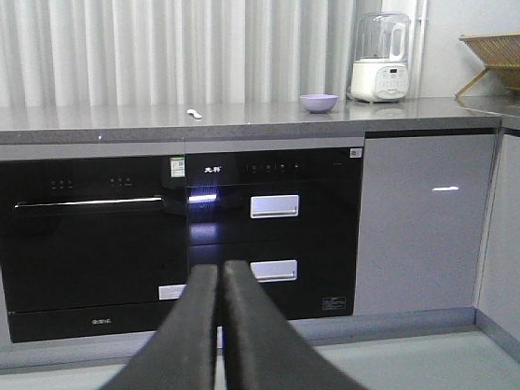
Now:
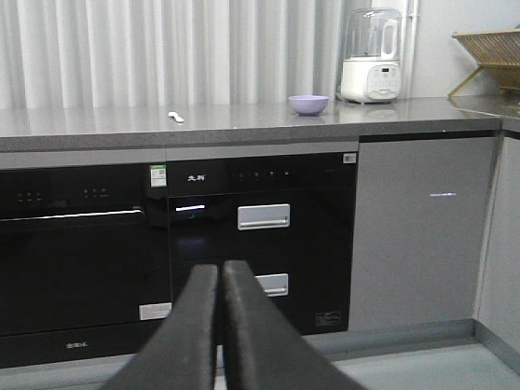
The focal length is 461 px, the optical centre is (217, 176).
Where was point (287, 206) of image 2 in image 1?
[296, 197]
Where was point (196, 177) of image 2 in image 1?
[212, 169]
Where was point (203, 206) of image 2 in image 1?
[218, 196]
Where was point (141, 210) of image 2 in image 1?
[162, 198]
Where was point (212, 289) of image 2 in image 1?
on the gripper
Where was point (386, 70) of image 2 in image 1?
[394, 71]
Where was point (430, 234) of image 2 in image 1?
[432, 226]
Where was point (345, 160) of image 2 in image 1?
[351, 155]
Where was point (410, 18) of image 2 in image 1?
[419, 21]
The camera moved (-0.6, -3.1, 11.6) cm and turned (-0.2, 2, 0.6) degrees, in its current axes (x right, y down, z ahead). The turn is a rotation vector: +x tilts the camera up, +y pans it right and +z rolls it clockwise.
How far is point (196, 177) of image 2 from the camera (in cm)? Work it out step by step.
Same point in image 1: (212, 169)
Lens distortion: small
Corrected for the turn = (212, 169) rotated by (0.2, -2, -0.6) degrees = (196, 168)
Disparity in y = 168 - 177 = -9 px, too small to triangulate
Estimated depth: about 134.4 cm
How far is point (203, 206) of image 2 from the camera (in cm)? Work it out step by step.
Same point in image 1: (218, 196)
Lens distortion: small
Corrected for the turn = (218, 196) rotated by (0.2, -2, -0.6) degrees = (202, 194)
Disparity in y = 194 - 206 = -12 px
Pixels from centre = 194 - 176 = 18 px
Depth = (focal length * move down - pixels from centre * move ahead) / disparity = (461 * (-3.1) - 18 * 11.6) / (-12) = (-1429.1 - 208.8) / (-12) = -1637.9 / (-12) = 136.5 cm
